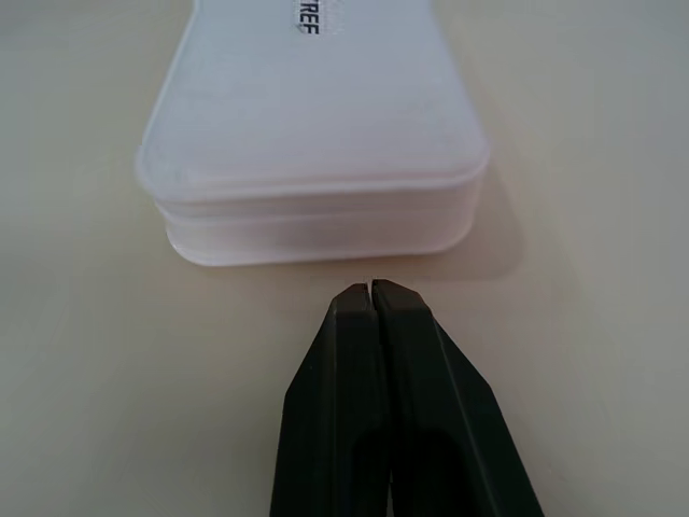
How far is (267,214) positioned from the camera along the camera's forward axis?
0.09m

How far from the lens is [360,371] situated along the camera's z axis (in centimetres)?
6.3

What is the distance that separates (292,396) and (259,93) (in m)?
0.07

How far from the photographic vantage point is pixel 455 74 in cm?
11.1

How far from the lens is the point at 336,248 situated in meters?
0.10

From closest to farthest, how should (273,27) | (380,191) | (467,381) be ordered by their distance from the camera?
(467,381)
(380,191)
(273,27)

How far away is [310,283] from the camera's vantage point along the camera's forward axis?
10.8 cm

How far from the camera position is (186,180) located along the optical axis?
0.09 metres

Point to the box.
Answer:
(312, 140)

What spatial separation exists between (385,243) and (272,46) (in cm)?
6.5

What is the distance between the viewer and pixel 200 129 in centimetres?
9.7

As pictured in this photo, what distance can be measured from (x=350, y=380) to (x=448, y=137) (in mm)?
60

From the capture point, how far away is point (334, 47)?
117mm

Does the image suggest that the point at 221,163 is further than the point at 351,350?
Yes

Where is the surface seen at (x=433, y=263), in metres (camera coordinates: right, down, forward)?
(0.024, 0.001, 0.110)

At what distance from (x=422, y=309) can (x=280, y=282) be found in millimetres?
45

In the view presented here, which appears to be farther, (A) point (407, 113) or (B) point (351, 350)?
(A) point (407, 113)

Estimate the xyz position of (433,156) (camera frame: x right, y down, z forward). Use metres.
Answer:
(0.020, -0.022, 0.091)
